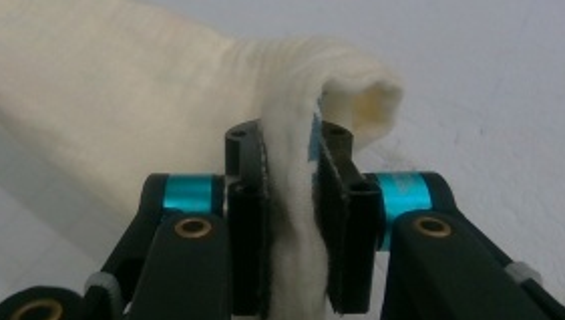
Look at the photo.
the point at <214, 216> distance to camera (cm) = 7
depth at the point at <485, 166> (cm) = 15
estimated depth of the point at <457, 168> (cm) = 15
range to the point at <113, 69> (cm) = 15
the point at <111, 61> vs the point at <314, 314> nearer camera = point at <314, 314>
